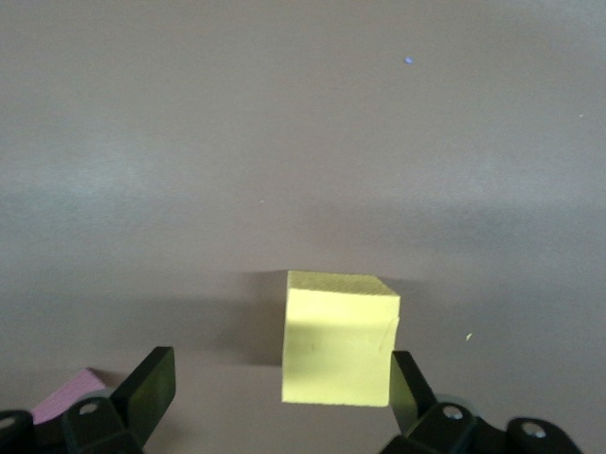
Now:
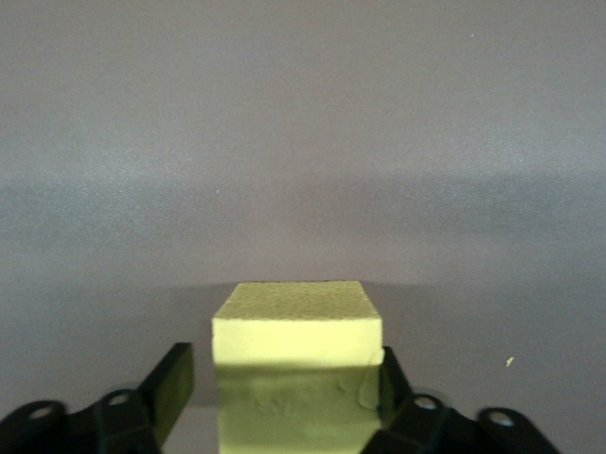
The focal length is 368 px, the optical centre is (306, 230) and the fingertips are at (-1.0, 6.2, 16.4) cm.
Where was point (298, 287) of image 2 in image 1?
[333, 276]
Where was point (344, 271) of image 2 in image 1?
[352, 264]
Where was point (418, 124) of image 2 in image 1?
[410, 160]
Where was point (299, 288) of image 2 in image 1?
[334, 276]
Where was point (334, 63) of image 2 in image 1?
[351, 112]
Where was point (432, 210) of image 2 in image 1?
[417, 223]
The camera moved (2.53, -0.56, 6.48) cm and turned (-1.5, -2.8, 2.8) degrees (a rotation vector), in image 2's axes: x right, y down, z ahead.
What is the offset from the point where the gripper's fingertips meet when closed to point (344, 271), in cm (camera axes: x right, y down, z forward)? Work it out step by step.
In image 1: (352, 264)
Lens distortion: small
With the camera's turn undone = (352, 264) rotated by (1.5, 2.8, -2.8) degrees = (372, 252)
Disparity in x = 372 − 344 = 28 px
Pixels from centre = 372 − 306 = 66 px
Depth = (focal length × move right − pixels from centre × move ahead) ÷ disparity = (368 × 2.53 − 66 × 6.48) ÷ 28 = (931.04 − 427.68) ÷ 28 = 503.36 ÷ 28 = 18.0 cm
Right of the camera = (x − centre x) × depth ÷ focal length = (344 − 306) × 18.0 ÷ 368 = 1.9 cm
Down from the camera = (y − centre y) × depth ÷ focal length = (271 − 230) × 18.0 ÷ 368 = 2.0 cm
Offset = (right, down, depth) − fingertips = (1.9, 2.0, 18.0) − (-1.0, 6.2, 16.4) = (2.9, -4.2, 1.6) cm
Would the fingertips close on that exact spot? no
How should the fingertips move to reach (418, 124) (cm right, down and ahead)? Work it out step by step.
In image 1: (410, 160)
Lens distortion: small
With the camera's turn undone = (410, 160) rotated by (1.5, 2.8, -2.8) degrees = (426, 143)
Disparity in y = 143 − 124 = 19 px
Pixels from centre = 143 − 230 = -87 px
Depth = (focal length × move down − pixels from centre × move ahead) ÷ disparity = (368 × (-0.56) − (-87) × 6.48) ÷ 19 = (-206.08 − (-563.76)) ÷ 19 = 357.68 ÷ 19 = 18.8 cm
Right of the camera = (x − centre x) × depth ÷ focal length = (418 − 306) × 18.8 ÷ 368 = 5.7 cm
Down from the camera = (y − centre y) × depth ÷ focal length = (124 − 230) × 18.8 ÷ 368 = -5.4 cm
Offset = (right, down, depth) − fingertips = (5.7, -5.4, 18.8) − (-1.0, 6.2, 16.4) = (6.7, -11.6, 2.4) cm
Would the fingertips close on that exact spot? no
